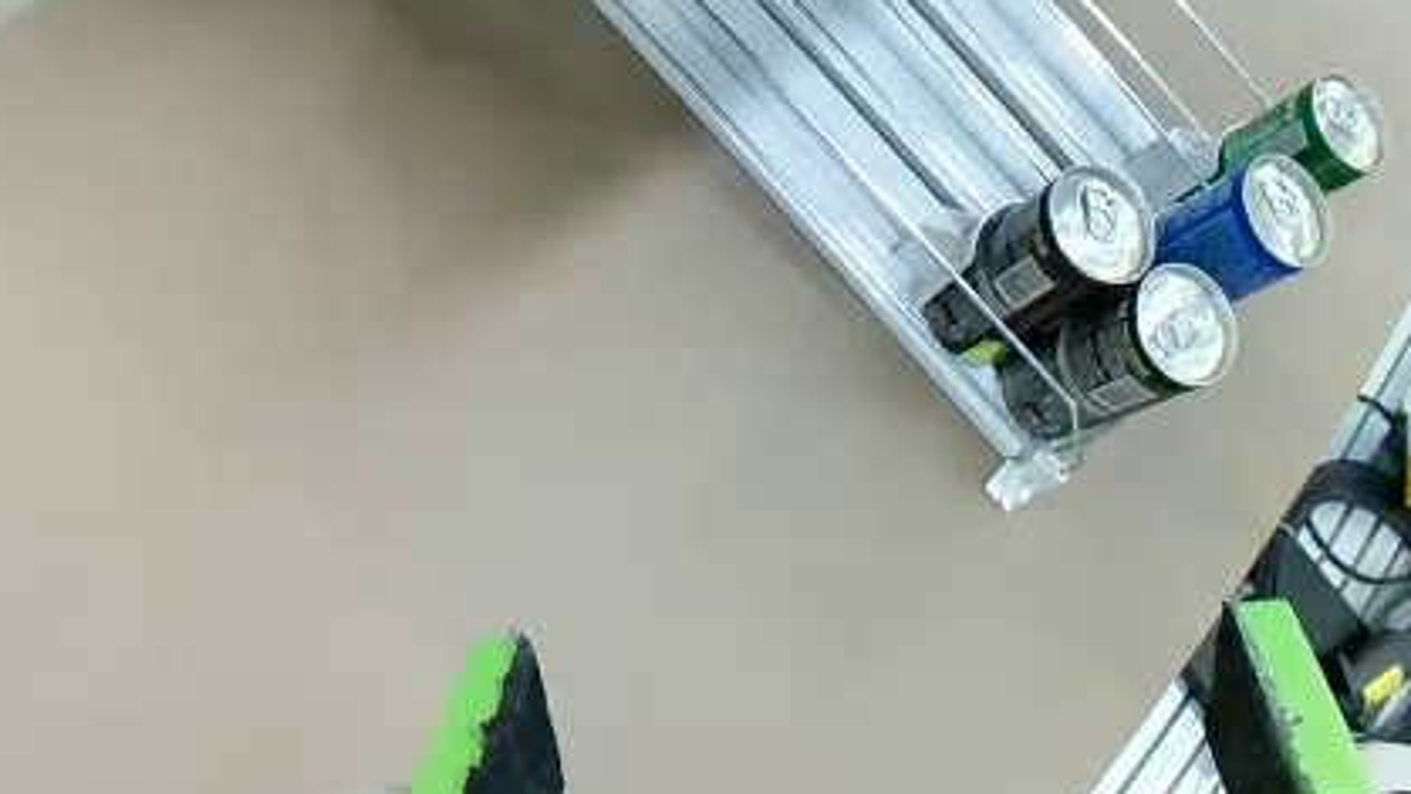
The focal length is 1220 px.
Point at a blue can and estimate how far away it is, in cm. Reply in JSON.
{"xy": [1250, 228], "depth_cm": 48.7}
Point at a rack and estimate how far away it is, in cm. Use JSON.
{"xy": [906, 72], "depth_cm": 61.5}
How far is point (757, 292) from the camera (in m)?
0.555
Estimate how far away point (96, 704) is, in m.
0.402
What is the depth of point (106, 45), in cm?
47.7
